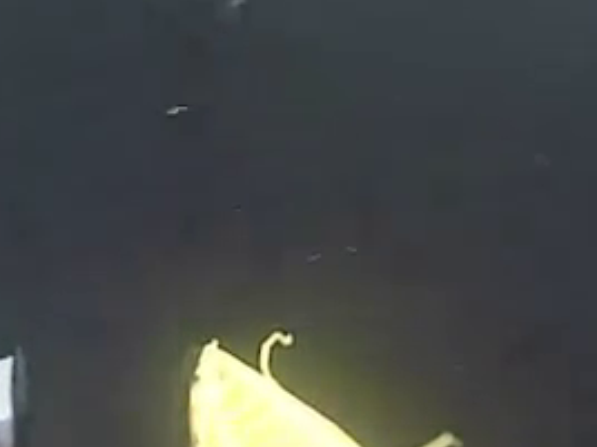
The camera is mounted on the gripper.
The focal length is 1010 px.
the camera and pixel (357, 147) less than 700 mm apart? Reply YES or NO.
YES
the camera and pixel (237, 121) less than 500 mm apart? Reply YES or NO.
YES
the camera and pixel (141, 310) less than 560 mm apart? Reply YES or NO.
YES
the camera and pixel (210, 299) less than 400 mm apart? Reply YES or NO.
YES
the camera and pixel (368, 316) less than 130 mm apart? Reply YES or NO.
NO
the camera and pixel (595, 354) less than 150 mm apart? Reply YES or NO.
NO
